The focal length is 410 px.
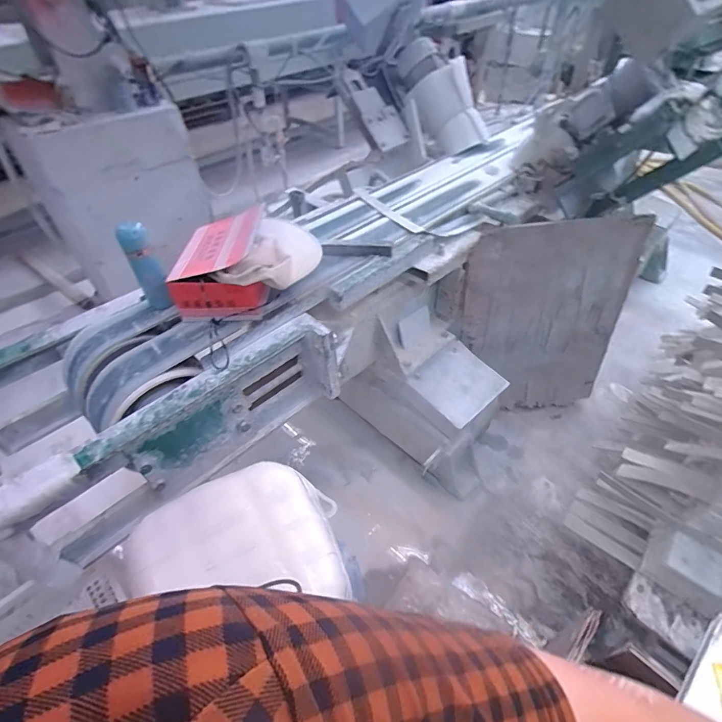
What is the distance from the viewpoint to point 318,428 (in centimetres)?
155.3

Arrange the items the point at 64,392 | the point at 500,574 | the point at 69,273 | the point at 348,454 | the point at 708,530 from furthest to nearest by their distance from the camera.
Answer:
the point at 69,273 → the point at 348,454 → the point at 500,574 → the point at 64,392 → the point at 708,530

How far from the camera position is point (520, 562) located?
4.200ft

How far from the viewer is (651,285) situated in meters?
2.270

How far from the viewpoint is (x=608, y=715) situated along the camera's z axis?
9.56 inches

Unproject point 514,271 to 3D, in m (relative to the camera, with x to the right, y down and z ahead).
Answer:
(0.501, -0.290, 1.339)

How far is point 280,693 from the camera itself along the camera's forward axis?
122mm

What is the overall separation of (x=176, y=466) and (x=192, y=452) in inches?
1.69

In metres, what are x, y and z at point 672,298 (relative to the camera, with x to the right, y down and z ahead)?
(1.658, -0.331, 2.195)

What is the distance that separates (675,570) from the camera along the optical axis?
935mm

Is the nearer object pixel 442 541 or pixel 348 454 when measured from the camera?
pixel 442 541

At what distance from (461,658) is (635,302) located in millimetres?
2524

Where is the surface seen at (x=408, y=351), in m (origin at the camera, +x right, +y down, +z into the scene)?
(0.161, -0.032, 1.386)

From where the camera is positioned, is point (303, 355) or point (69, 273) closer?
point (303, 355)

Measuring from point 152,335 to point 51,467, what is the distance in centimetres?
34.8

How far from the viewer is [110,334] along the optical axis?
97.7 centimetres

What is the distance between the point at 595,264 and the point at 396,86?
110.8 centimetres

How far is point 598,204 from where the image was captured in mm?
1226

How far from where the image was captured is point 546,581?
4.016 feet

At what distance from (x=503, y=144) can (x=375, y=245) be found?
0.949 meters

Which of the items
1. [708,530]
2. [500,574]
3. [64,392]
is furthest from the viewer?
[500,574]

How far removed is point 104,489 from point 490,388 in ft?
3.483

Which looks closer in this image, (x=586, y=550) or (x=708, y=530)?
(x=708, y=530)
